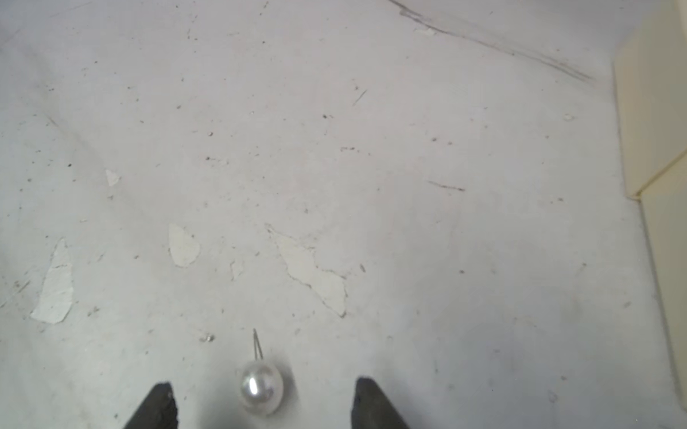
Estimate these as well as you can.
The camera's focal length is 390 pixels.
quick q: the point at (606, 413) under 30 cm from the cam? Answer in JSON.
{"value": true}

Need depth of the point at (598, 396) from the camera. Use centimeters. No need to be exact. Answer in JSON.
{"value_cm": 13}

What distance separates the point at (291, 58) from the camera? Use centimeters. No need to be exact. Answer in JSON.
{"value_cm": 20}

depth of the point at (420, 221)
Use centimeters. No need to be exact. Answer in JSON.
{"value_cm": 16}

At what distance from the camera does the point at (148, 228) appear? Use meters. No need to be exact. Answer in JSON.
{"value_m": 0.14}

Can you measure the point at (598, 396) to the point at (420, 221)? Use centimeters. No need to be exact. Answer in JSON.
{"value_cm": 7}

